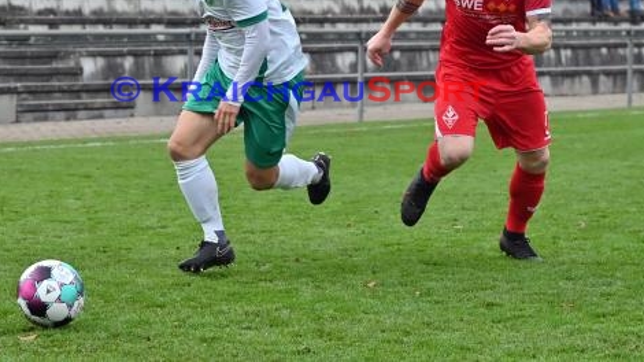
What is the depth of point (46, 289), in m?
6.430
